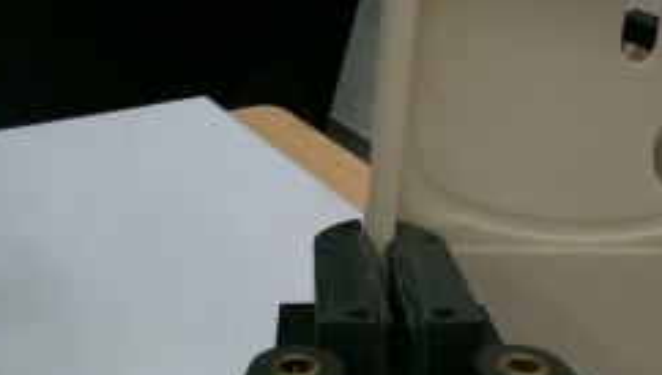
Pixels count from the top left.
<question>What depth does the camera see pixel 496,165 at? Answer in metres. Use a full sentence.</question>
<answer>Pixel 496,165 sits 0.138 metres from the camera.</answer>
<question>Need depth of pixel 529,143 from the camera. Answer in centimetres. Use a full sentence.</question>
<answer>Measured from the camera, pixel 529,143 is 13.7 centimetres away.</answer>
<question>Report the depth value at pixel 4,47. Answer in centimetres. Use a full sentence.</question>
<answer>The distance between the lens and pixel 4,47 is 120.0 centimetres.</answer>
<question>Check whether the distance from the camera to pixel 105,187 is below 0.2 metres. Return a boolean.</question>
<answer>false</answer>
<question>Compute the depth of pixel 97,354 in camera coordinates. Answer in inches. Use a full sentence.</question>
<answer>The camera is separated from pixel 97,354 by 12.9 inches.</answer>
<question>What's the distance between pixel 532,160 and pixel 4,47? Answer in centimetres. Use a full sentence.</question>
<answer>The segment joining pixel 532,160 and pixel 4,47 has a length of 130.1 centimetres.</answer>
